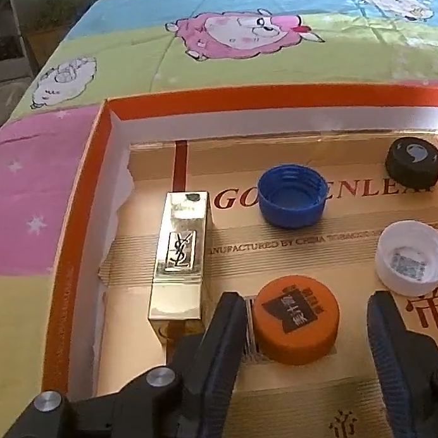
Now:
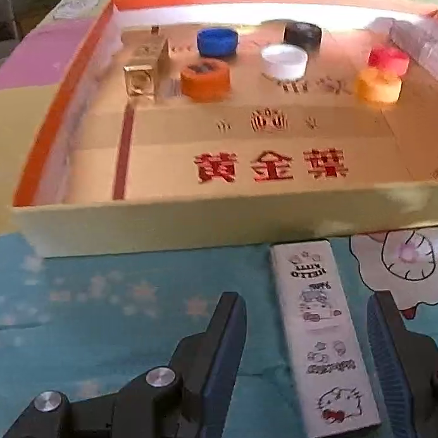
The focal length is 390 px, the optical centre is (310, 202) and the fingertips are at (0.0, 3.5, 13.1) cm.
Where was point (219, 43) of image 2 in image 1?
[297, 212]
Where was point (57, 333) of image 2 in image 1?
out of view
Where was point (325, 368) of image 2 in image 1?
out of view
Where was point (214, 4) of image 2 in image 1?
[273, 109]
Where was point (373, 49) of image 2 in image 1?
out of view
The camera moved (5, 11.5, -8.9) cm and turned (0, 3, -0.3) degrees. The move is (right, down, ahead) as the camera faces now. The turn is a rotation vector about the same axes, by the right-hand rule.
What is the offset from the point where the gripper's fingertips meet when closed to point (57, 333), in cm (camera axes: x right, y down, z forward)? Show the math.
Same point in image 1: out of view, so can't triangulate
Depth by eye ≈ 12.0 cm
Right of the camera ≈ -9.7 cm
Down from the camera ≈ 5.0 cm
From the fingertips = (right, down, depth) - fingertips = (-9.7, 5.0, 12.0) - (0.0, 3.5, 13.1) = (-9.7, 1.5, -1.1) cm
Between the fingers? no
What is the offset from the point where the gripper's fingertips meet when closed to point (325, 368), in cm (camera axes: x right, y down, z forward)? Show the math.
Same point in image 1: out of view, so can't triangulate
Depth by eye ≈ 12.3 cm
Right of the camera ≈ 0.5 cm
Down from the camera ≈ 5.6 cm
From the fingertips = (right, down, depth) - fingertips = (0.5, 5.6, 12.3) - (0.0, 3.5, 13.1) = (0.5, 2.1, -0.8) cm
Between the fingers? no
